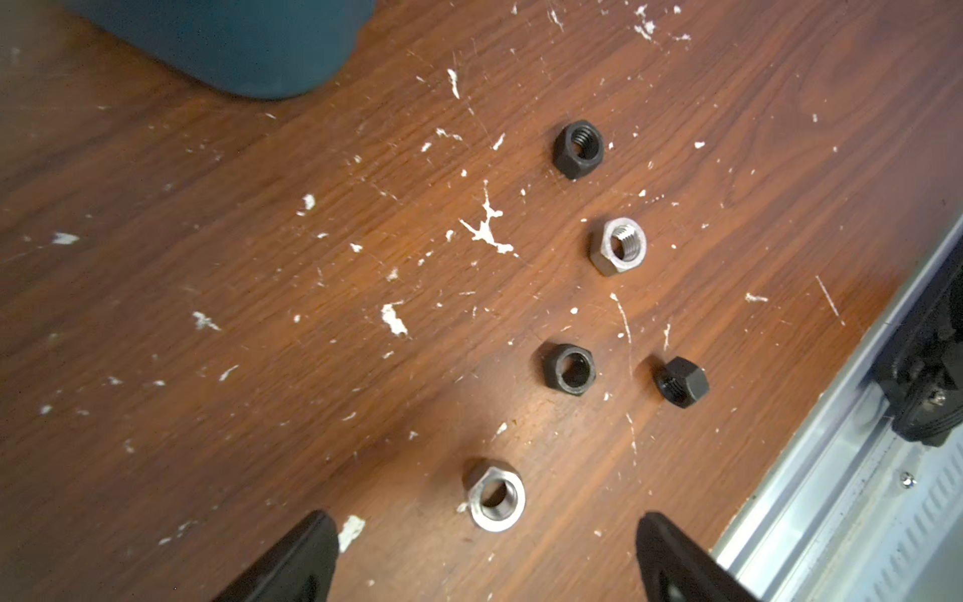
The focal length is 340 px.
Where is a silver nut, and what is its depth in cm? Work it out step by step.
Location: (620, 258)
Endpoints: (590, 255), (645, 236)
Apparent size = √((645 - 590)² + (255 - 236)²) = 58 px
True size ≈ 2.8 cm
Distance from the camera = focal length · true size / apparent size = 340 · 2.8 / 58 = 16.4 cm
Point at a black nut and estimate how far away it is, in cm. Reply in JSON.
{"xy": [580, 149], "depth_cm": 17.0}
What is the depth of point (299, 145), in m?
0.137
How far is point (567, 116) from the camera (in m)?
0.170
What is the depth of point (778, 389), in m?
0.201
